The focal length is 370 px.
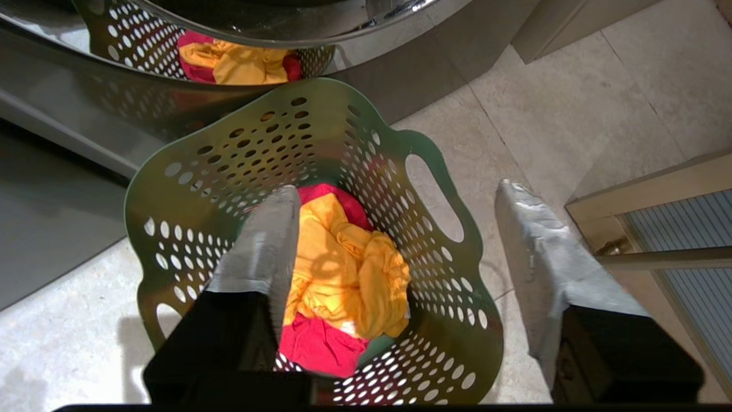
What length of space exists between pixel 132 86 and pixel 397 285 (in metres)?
0.428

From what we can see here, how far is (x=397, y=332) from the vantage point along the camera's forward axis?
1.998 ft

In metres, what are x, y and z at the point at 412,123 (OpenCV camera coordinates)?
(0.090, -0.169, 0.751)

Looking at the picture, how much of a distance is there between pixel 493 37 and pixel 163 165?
53.6cm

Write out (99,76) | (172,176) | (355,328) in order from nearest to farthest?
1. (99,76)
2. (172,176)
3. (355,328)

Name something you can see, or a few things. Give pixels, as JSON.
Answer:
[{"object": "cut-out handle", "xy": [434, 197]}]

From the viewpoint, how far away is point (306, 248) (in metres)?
0.563

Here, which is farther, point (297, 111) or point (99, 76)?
point (297, 111)

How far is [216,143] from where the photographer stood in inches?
16.36

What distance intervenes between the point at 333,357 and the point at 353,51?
0.431 metres

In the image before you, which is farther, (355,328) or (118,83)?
(355,328)

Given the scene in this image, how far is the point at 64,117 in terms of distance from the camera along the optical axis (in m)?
0.308

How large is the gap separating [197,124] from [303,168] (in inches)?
7.83

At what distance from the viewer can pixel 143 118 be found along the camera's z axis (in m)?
0.349

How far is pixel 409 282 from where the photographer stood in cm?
60.4

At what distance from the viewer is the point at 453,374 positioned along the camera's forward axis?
0.422m

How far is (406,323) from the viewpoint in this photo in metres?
0.620

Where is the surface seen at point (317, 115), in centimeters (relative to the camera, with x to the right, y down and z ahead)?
(-6.2, -11.3, 45.3)
